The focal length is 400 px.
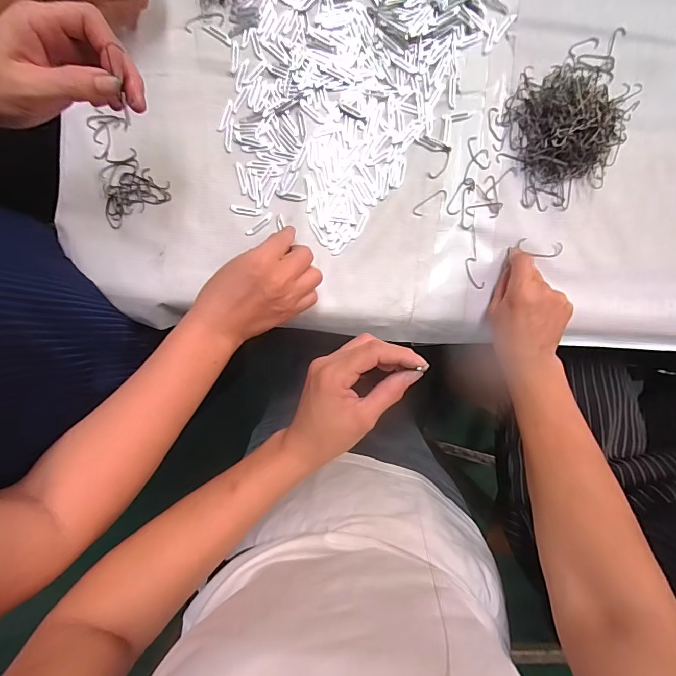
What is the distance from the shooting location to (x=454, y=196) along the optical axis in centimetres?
43.5

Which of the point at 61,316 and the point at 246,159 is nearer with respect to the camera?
the point at 61,316

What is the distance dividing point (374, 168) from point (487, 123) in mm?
130

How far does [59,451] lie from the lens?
0.308m

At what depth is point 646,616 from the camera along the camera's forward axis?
247mm

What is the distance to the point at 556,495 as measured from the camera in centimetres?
31.9

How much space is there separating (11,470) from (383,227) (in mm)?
393

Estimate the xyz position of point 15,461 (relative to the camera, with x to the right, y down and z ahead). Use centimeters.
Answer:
(-24.4, 9.3, 29.7)

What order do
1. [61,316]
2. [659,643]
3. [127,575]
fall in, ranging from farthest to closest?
[61,316], [127,575], [659,643]

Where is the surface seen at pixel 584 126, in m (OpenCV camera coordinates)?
(0.246, -0.210, 0.401)

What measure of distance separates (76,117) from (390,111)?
0.333 meters

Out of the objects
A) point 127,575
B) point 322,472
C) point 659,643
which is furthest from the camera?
point 322,472

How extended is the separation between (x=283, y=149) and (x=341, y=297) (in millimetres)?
172

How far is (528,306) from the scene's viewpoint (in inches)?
14.88

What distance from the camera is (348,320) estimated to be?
43.9 cm

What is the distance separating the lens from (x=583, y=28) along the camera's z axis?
16.92 inches

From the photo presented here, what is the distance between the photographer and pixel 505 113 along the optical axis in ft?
1.417

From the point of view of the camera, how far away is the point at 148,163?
0.432 m

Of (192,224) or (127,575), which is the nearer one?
(127,575)

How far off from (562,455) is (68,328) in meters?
0.427

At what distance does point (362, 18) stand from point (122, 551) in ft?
1.798

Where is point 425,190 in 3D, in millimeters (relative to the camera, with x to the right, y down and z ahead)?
(95, -160, 434)

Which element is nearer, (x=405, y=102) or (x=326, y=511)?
(x=326, y=511)
